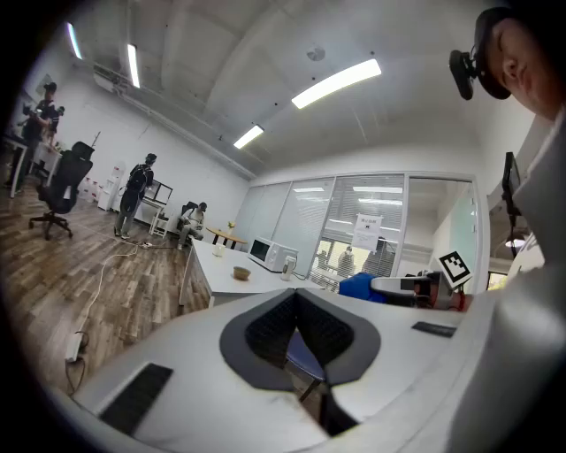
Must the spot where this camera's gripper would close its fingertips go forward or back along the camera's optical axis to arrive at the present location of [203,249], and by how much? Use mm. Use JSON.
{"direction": "forward", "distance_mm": 878}

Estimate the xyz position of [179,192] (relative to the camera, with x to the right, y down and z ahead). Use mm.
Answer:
(-3138, -840, 3043)

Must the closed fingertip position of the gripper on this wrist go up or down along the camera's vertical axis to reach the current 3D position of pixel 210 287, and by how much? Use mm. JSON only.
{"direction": "down", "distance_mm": 230}

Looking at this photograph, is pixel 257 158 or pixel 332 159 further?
pixel 257 158

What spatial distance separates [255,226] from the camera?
10.855ft

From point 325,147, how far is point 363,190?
1569 millimetres

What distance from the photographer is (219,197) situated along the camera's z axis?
3902 mm

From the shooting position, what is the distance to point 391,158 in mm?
1685

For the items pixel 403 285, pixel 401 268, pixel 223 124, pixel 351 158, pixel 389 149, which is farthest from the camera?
pixel 223 124

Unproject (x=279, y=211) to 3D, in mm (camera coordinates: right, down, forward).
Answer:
(-285, -252, 2920)

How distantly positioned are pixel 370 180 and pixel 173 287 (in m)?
3.085

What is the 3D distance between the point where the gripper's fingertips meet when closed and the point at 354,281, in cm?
18.5

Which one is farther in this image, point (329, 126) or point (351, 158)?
point (329, 126)

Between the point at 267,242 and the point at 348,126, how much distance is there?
2.848 m

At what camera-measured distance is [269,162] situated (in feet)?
13.701

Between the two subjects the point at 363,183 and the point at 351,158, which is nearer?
the point at 363,183

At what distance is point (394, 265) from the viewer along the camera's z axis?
1.244 meters

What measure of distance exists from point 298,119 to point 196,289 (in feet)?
12.228

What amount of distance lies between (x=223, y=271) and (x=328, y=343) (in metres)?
0.847

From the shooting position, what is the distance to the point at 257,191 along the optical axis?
3.979 meters

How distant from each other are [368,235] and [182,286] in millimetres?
2211

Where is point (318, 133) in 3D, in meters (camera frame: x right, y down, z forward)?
(0.631, -2.110, 2.775)

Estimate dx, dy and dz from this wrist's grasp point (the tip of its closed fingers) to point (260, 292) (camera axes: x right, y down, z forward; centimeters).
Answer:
(-17.8, 32.6, 55.1)

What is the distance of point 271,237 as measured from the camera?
2.738m

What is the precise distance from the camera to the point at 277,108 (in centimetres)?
245.7

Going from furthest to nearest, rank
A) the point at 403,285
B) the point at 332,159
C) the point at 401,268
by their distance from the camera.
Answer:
the point at 332,159 → the point at 401,268 → the point at 403,285

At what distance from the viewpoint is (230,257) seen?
3.648 ft
